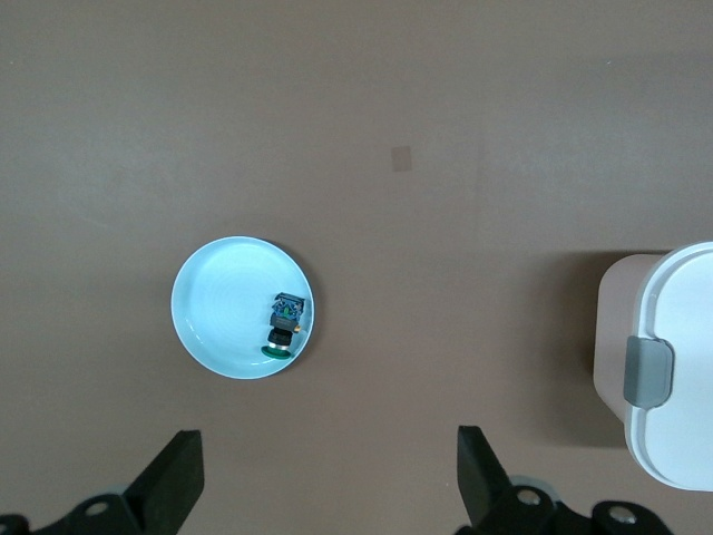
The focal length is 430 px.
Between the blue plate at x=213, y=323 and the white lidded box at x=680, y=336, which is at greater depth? the blue plate
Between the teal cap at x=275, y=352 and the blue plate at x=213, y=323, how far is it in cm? approx. 9.7 centimeters
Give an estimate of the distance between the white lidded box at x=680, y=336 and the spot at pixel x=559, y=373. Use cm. approx. 18.6 centimeters
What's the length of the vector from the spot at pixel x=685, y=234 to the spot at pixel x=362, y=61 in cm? approx. 44.3 centimeters
